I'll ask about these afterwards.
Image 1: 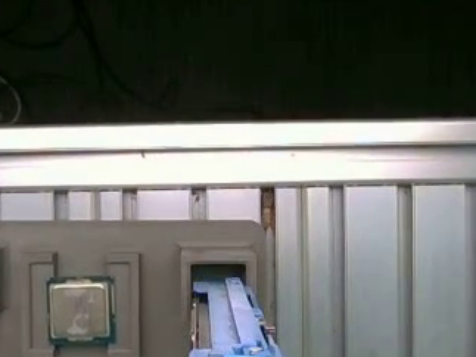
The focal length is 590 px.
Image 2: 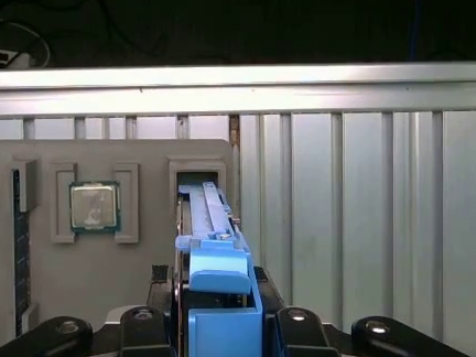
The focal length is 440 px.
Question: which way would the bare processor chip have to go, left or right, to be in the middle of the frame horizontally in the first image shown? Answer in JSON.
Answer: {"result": "right"}

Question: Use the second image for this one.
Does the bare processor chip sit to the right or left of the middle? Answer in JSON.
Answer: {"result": "left"}

